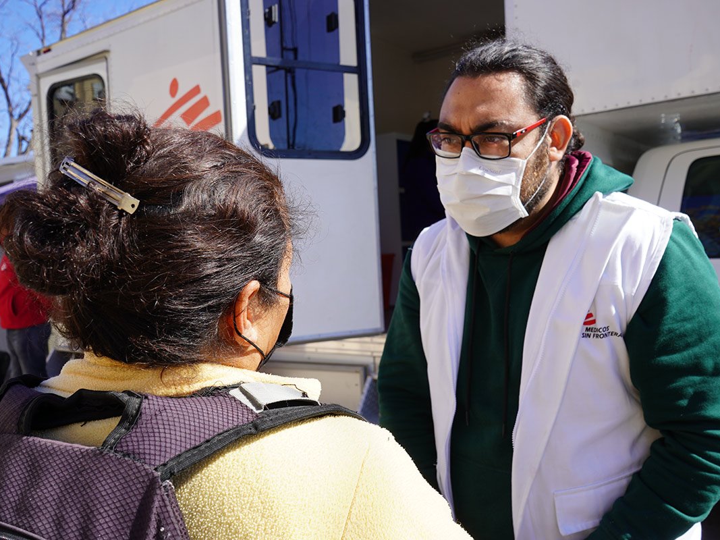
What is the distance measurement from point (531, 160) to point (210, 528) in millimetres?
1264

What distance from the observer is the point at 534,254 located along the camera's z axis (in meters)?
1.61

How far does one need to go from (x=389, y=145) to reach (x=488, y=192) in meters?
5.39

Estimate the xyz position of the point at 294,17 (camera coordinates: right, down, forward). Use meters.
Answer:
(-0.42, -1.61, 4.19)

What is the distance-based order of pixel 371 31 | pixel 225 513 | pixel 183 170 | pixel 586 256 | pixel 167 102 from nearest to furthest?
pixel 225 513 < pixel 183 170 < pixel 586 256 < pixel 167 102 < pixel 371 31

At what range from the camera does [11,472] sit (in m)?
0.77

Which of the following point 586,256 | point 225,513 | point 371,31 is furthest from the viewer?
point 371,31

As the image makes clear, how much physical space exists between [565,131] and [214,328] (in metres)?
1.16

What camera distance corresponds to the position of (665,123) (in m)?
3.42

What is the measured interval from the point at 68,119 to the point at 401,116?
6.48m

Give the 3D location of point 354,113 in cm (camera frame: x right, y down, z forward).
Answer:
(-4, -104, 437)

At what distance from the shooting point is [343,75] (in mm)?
4348

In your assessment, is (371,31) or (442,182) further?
(371,31)

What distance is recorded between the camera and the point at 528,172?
5.59ft

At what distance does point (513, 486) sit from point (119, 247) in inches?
40.7

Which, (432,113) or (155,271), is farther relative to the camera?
(432,113)

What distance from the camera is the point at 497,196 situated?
1.69m

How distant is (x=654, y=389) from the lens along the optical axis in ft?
4.50

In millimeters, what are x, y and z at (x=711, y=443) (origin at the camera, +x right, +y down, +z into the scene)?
(708, 350, 1324)

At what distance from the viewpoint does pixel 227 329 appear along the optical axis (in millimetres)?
962

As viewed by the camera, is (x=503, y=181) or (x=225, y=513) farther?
(x=503, y=181)

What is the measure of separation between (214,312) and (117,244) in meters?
0.16

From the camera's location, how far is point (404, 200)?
690 centimetres
